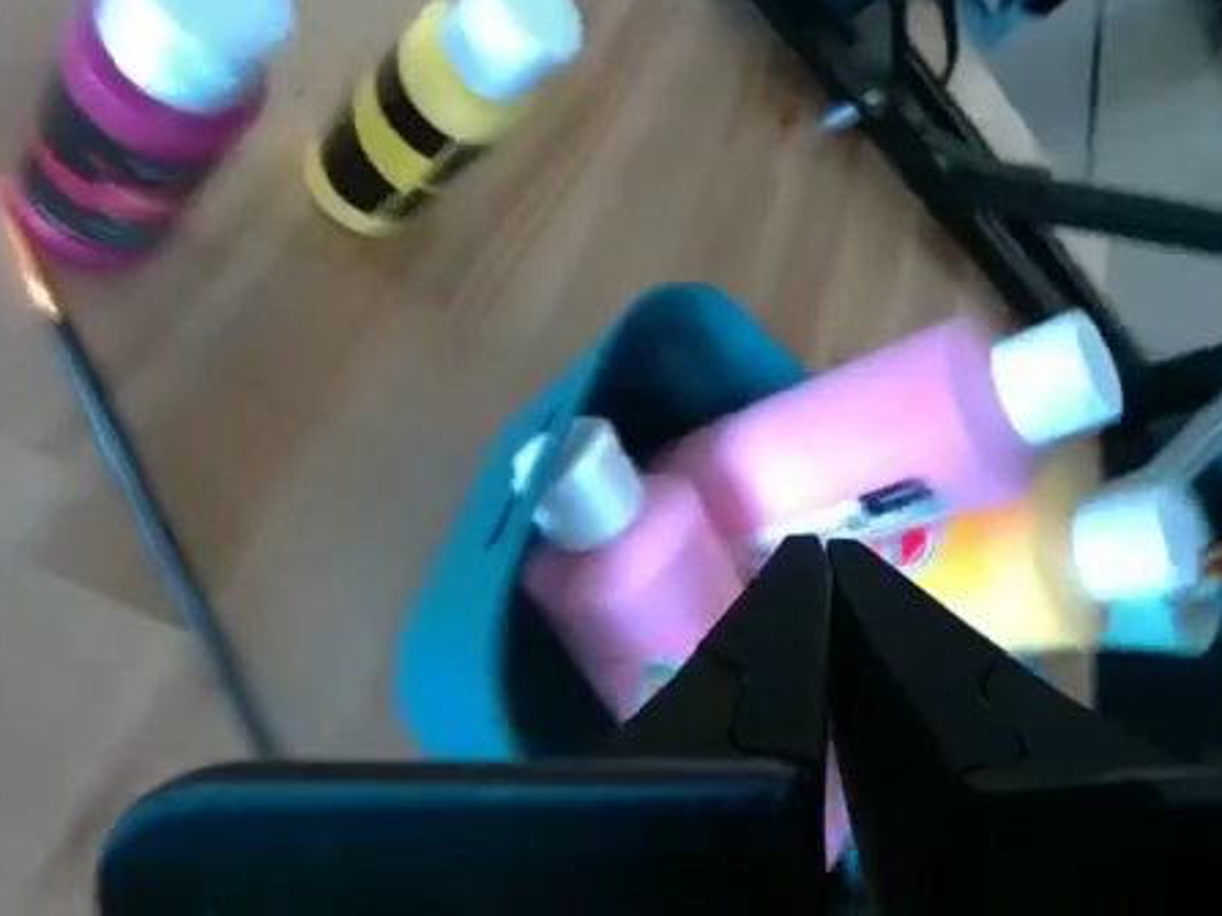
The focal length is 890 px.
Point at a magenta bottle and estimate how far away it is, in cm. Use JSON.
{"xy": [184, 23], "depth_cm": 14.9}
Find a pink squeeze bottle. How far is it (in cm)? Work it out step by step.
Position in the image: (632, 583)
Endpoints: (551, 625), (686, 483)
Apparent size = sqrt((686 - 551)^2 + (625 - 483)^2) = 196 px
Real size ≈ 5.0 cm
Distance from the camera = focal length * real size / apparent size = 890 * 5.0 / 196 = 22.7 cm
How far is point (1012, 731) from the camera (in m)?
0.06
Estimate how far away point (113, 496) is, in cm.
20.6
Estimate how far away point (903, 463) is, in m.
0.22
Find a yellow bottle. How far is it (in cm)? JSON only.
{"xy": [487, 42], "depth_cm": 20.2}
